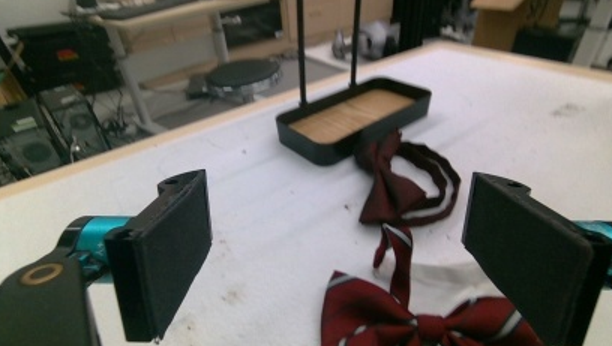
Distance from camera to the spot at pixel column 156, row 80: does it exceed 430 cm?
No
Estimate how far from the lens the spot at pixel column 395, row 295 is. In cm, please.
21.1 cm
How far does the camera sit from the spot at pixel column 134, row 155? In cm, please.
39.4 cm
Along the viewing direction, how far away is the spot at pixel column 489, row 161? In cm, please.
34.4 cm
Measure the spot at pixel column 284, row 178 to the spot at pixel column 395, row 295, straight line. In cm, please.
16.8 cm
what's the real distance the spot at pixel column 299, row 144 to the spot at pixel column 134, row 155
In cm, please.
20.5 cm
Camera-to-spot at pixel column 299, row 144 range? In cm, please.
36.3 cm
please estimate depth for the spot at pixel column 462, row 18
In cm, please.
326.4 cm
